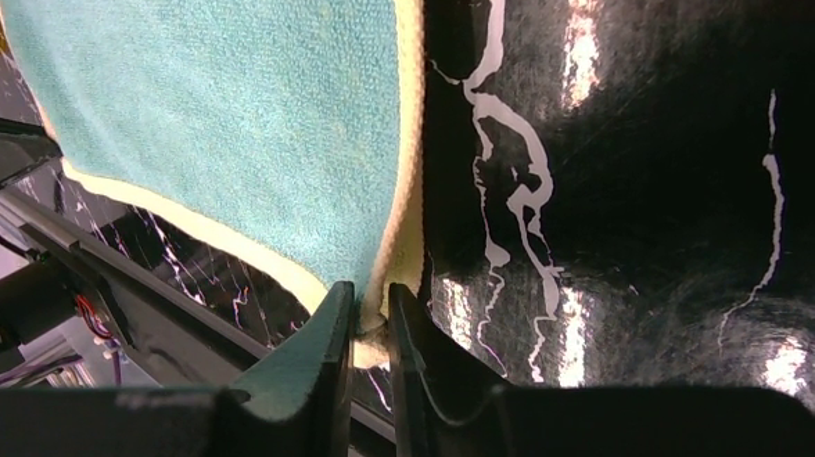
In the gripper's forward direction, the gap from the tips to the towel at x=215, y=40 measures 0.061 meters.
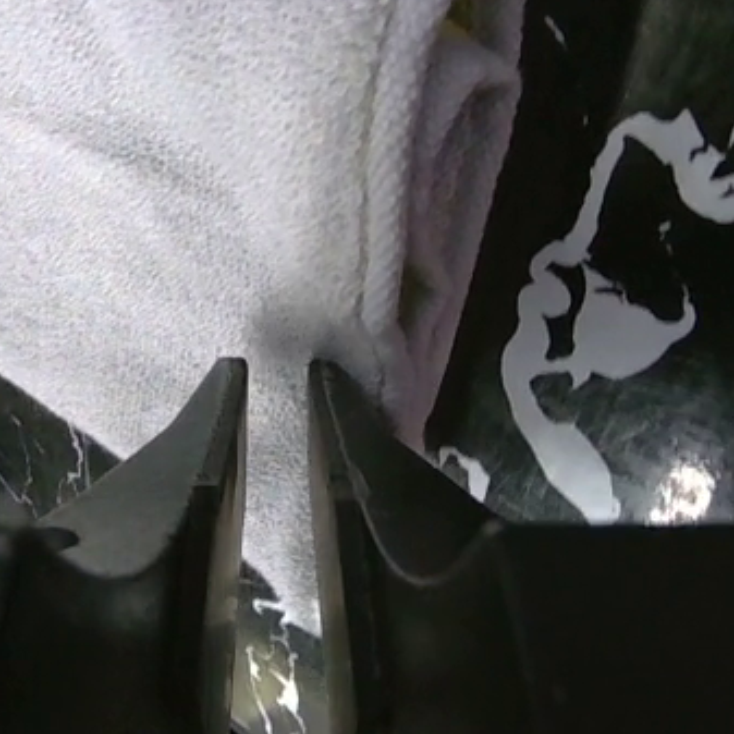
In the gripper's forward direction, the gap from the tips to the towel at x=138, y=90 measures 0.022 meters.
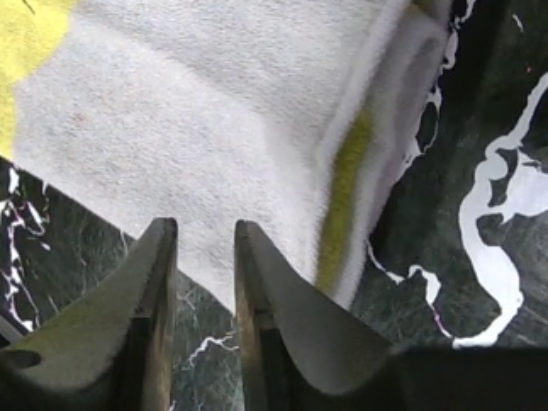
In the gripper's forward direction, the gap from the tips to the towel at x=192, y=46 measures 0.074 meters.
